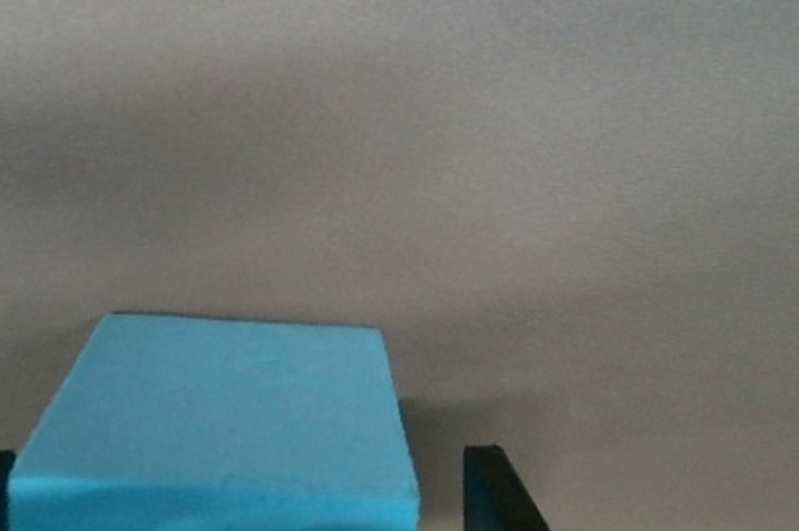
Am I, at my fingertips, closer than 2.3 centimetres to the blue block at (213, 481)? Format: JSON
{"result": false}
